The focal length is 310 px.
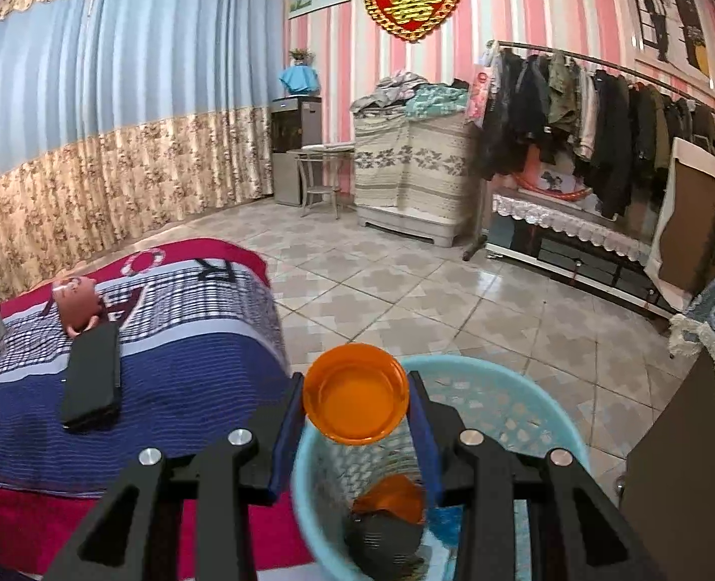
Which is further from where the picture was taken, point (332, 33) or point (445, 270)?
point (332, 33)

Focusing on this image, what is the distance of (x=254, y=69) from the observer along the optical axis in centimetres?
221.7

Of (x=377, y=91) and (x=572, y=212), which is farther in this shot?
(x=377, y=91)

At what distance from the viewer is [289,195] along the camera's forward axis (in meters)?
2.701

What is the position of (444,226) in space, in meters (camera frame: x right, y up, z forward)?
(0.529, 0.392, 1.817)

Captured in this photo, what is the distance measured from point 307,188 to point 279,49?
5.088 ft

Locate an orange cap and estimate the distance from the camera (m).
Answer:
(356, 400), 0.105 m

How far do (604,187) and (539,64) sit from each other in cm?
72.5

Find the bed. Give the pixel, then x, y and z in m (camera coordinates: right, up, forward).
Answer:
(192, 386), at (-0.155, -0.089, 0.253)

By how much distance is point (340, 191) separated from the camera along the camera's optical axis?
2539 mm

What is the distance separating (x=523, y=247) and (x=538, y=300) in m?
0.413

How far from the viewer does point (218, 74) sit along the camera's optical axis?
199.5cm

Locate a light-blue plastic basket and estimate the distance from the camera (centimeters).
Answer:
(550, 421), 23.5 centimeters

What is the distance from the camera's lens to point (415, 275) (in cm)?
154.8

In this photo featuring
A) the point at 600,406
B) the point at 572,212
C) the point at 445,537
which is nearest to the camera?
the point at 445,537

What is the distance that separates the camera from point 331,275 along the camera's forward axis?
5.034ft

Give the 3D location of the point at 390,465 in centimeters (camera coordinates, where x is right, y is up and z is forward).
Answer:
(4.5, -23.0, 35.9)

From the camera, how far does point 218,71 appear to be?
1981mm

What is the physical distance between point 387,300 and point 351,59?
2139 mm

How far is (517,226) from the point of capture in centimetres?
160.9
